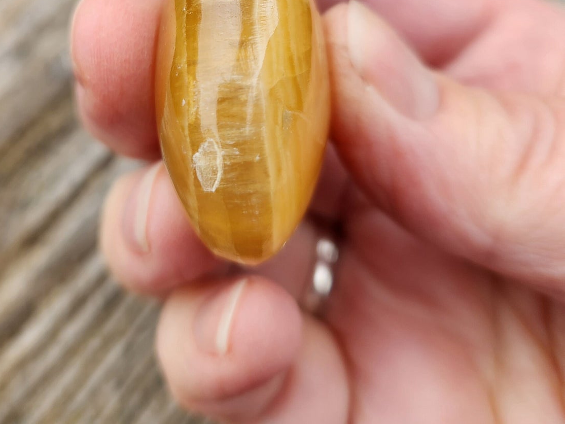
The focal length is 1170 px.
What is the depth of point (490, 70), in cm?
17.9
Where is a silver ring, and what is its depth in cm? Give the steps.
Position in the image: (320, 276)
Edges: (312, 313), (330, 237)
Apparent size = sqrt((330 - 312)^2 + (313 - 237)^2) = 78 px
Real size: about 1.2 cm
Depth = focal length * real size / apparent size = 1170 * 1.2 / 78 = 18.0 cm
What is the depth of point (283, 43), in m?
0.139
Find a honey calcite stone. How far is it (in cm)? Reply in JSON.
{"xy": [241, 80], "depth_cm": 13.7}
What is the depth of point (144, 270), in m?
0.156
